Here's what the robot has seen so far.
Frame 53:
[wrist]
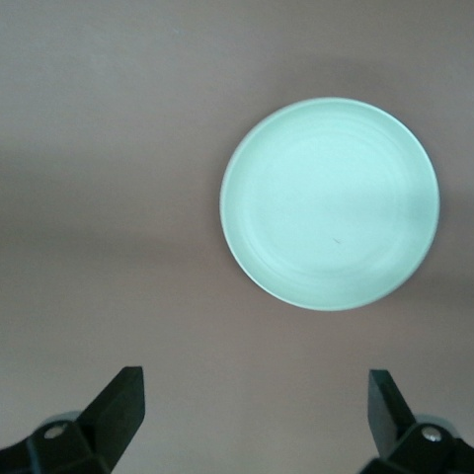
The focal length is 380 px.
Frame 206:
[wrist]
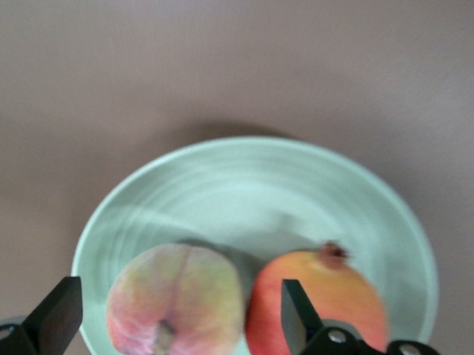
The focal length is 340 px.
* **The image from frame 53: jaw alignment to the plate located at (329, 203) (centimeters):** 6.1 right; 6.8 up
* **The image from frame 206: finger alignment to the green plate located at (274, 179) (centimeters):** 5.2 right; 4.5 up
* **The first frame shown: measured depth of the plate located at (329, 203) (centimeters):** 41.5
